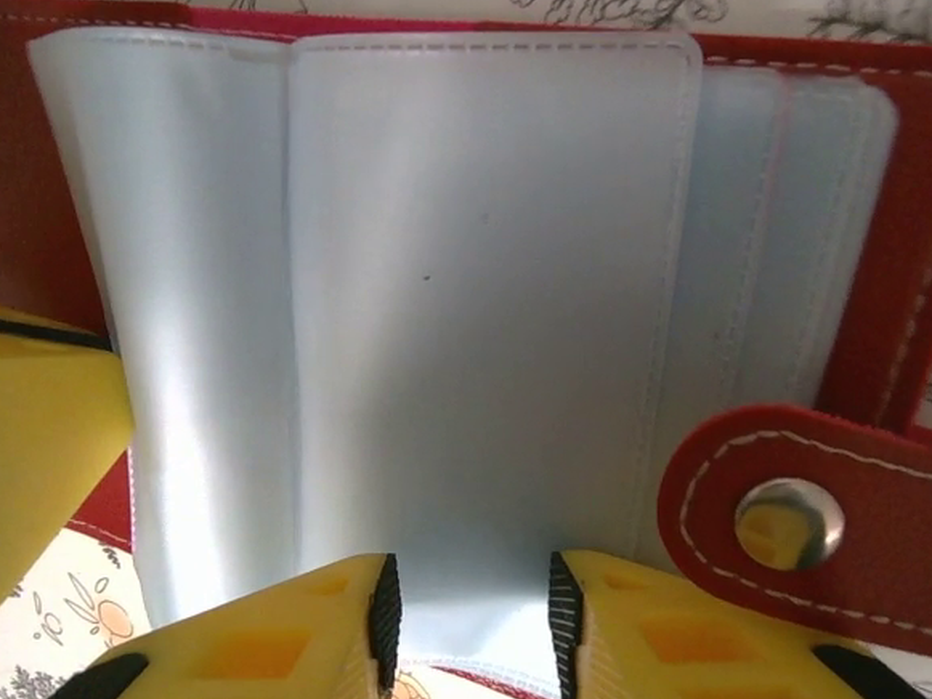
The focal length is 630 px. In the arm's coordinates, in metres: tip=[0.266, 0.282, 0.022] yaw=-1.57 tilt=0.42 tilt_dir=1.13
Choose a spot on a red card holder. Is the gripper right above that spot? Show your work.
Red card holder: at (903, 489)
Spot straight below the gripper: (476, 579)
Error right in the picture ~ 0.049 m
Error up in the picture ~ 0.029 m
Picture right, in the arm's axes = (cos(yaw), sin(yaw)) = (cos(-1.57), sin(-1.57)) = (0.001, -1.000)
Picture up, in the arm's axes = (-sin(yaw), cos(yaw)) = (1.000, 0.001)
Move = error right * picture right + error up * picture up = 0.049 * (0.001, -1.000) + 0.029 * (1.000, 0.001) = (0.029, -0.049) m
New position = tip + move = (0.266, 0.282) + (0.029, -0.049) = (0.295, 0.233) m
Distance to move = sqrt(0.029**2 + (-0.049)**2) = 0.057 m
Lined up (within 0.02 m)? 0.057 >= 0.02, so no
